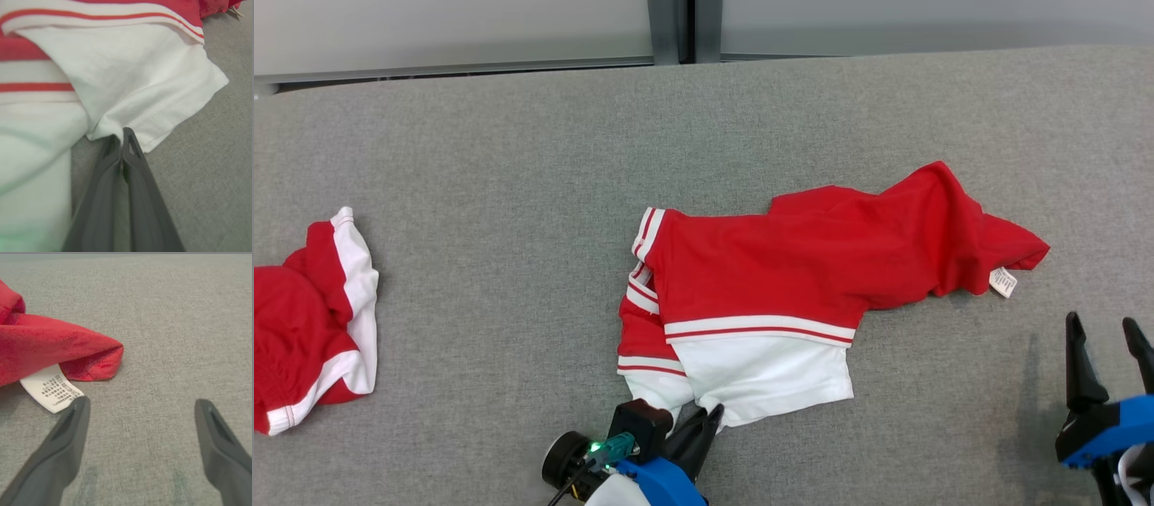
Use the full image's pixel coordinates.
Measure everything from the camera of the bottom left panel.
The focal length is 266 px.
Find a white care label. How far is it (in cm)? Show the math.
Pixel: (52, 387)
Edge pixels: (36, 401), (64, 376)
Size in the image = sqrt((64 - 36)^2 + (401 - 376)^2) = 38 px
Real size ≈ 2.4 cm
Depth = focal length * real size / size in the image = 266 * 2.4 / 38 = 16.8 cm
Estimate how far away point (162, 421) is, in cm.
16.2
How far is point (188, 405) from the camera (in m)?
0.171
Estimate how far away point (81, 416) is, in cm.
9.2
